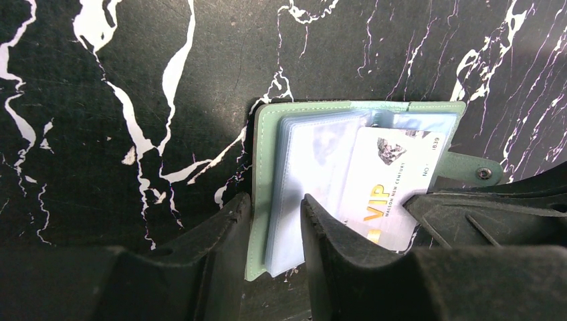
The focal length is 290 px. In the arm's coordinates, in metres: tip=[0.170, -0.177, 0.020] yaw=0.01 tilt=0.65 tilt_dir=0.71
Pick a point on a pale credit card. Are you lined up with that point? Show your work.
Pale credit card: pixel (387, 180)
Going straight down, the gripper lands at: (273, 197)
Gap right in the picture ≈ 0.071 m
Gap up in the picture ≈ -0.005 m (as if seen from straight overhead; perspective puts the point's pixel above the landing spot)
Picture right, in the arm's axes = (cos(yaw), sin(yaw)) = (cos(0.01), sin(0.01)) = (1.000, 0.010)
Picture up, in the arm's axes = (-sin(yaw), cos(yaw)) = (-0.010, 1.000)
Move = gap right · picture right + gap up · picture up = 0.071 · (1.000, 0.010) + (-0.005) · (-0.010, 1.000) = (0.071, -0.004) m
Goal = tip + move = (0.170, -0.177) + (0.071, -0.004) = (0.241, -0.181) m
Distance to move = √(0.071² + (-0.004)²) = 0.071 m
Lined up (within 0.02 m)? 0.071 ≥ 0.02, so no
